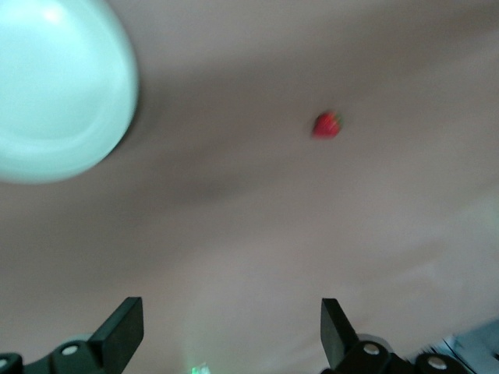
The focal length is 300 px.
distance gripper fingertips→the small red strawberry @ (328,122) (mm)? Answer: 282 mm
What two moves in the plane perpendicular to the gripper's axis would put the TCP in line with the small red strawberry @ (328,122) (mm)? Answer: Right by 106 mm, up by 128 mm
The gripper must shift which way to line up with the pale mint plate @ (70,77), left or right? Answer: Left
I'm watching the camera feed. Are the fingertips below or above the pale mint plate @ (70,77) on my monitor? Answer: Below
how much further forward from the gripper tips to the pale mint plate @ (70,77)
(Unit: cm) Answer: 14.6 cm
